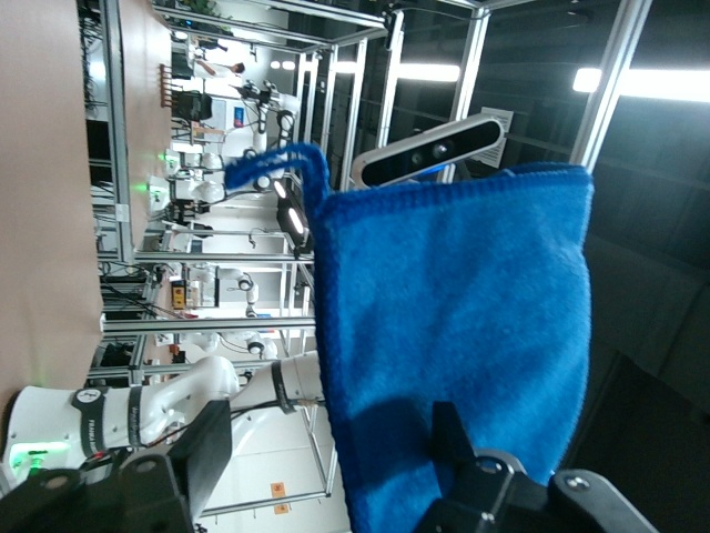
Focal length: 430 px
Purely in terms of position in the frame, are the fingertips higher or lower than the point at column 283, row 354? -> lower
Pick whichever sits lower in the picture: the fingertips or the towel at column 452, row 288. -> the fingertips
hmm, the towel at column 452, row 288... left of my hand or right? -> right
